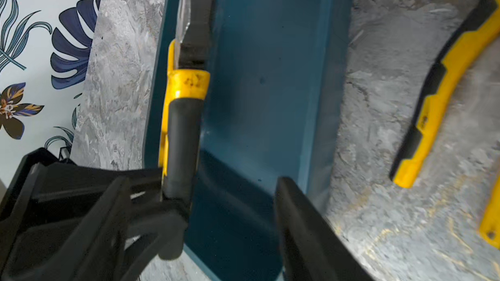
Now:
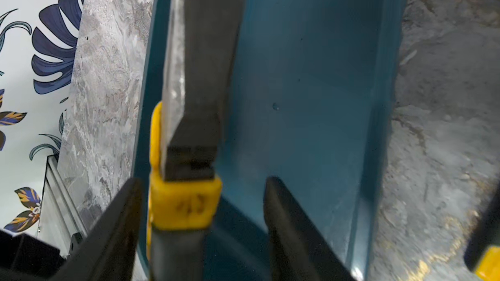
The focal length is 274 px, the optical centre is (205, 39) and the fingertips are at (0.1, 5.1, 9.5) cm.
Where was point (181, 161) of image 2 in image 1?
[187, 58]
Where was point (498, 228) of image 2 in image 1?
[407, 146]
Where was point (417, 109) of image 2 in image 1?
[363, 73]
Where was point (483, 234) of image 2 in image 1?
[399, 154]
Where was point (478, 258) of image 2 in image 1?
[395, 170]
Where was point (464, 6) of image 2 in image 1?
out of view
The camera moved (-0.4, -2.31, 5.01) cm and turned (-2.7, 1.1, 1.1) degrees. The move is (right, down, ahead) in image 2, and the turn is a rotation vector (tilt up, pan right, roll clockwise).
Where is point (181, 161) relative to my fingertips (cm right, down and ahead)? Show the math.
Same point in image 1: (187, 58)
Lens distortion: small
Without the rotation = (187, 58) rotated by (2.7, -1.1, -1.1) degrees = (182, 45)
Parallax in y = 45 - 161 = -116 px
Pixels from centre = 45 - 39 = 6 px
Depth = (focal length * move down - pixels from centre * move ahead) / parallax = (274 * (-2.31) - 6 * 5.01) / (-116) = (-632.94 - 30.06) / (-116) = -663 / (-116) = 5.7 cm
Right of the camera = (x - centre x) * depth / focal length = (181 - 205) * 5.7 / 274 = -0.5 cm
Down from the camera = (y - centre y) * depth / focal length = (161 - 39) * 5.7 / 274 = 2.5 cm
Offset = (right, down, depth) - fingertips = (-0.5, 2.5, 5.7) - (0.1, 5.1, 9.5) = (-0.6, -2.6, -3.8) cm
Would the fingertips close on that exact spot? no
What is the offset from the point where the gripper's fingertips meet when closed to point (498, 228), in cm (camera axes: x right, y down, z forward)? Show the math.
Same point in image 1: (407, 146)
Lens distortion: small
Without the rotation = (407, 146) rotated by (2.7, -1.1, -1.1) degrees = (398, 126)
Parallax in y = 126 - 228 = -102 px
Pixels from centre = 126 - 39 = 87 px
Depth = (focal length * move down - pixels from centre * move ahead) / parallax = (274 * (-2.31) - 87 * 5.01) / (-102) = (-632.94 - 435.87) / (-102) = -1068.81 / (-102) = 10.5 cm
Right of the camera ~ 11.3 cm
Down from the camera ~ 6.8 cm
Offset = (right, down, depth) - fingertips = (11.3, 6.8, 10.5) - (0.1, 5.1, 9.5) = (11.2, 1.7, 1.0) cm
Would the fingertips close on that exact spot? no
